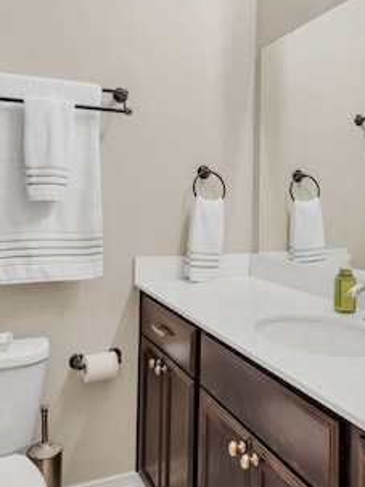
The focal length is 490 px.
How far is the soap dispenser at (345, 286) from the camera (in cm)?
153.2
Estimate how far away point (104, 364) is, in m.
1.855
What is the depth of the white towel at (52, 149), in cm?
170.7
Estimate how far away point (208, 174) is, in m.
2.151
